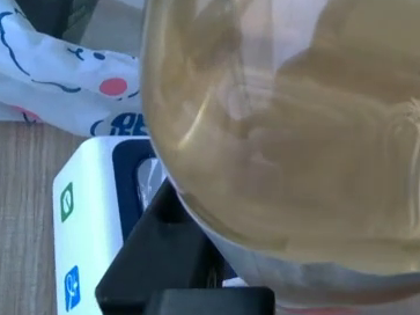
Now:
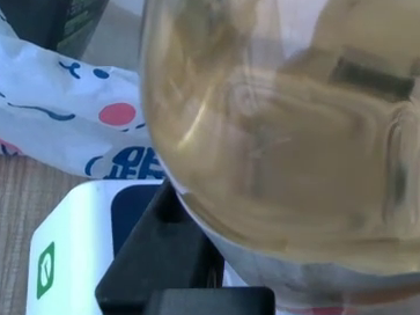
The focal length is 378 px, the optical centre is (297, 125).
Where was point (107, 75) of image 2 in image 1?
[103, 57]
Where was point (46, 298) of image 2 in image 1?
[69, 220]
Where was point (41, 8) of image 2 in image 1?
[50, 7]
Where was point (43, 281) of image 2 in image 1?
[65, 210]
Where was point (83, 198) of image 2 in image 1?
[91, 150]
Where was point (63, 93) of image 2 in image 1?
[72, 71]
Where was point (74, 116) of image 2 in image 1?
[80, 89]
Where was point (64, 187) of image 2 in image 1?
[73, 145]
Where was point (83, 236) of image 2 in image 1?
[93, 176]
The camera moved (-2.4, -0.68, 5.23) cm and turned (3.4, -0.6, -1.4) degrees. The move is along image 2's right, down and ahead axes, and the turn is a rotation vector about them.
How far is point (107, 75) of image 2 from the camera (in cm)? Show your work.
In image 1: (103, 57)
Lens distortion: small
Corrected for the turn = (103, 57) rotated by (-3.4, 0.6, 1.4) degrees = (111, 76)
Disparity in x = 111 − 107 = 4 px, too small to triangulate
Depth by eye ≈ 15.3 cm
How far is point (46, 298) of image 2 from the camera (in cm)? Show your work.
In image 1: (69, 220)
Lens distortion: small
Corrected for the turn = (69, 220) rotated by (-3.4, 0.6, 1.4) degrees = (68, 238)
Disparity in y = 238 − 298 = -60 px
Pixels from centre = 238 − 125 = 113 px
Depth = (focal length × move down − pixels from centre × move ahead) ÷ disparity = (378 × (-0.68) − 113 × 5.23) ÷ (-60) = (-257.04 − 590.99) ÷ (-60) = -848.03 ÷ (-60) = 14.1 cm
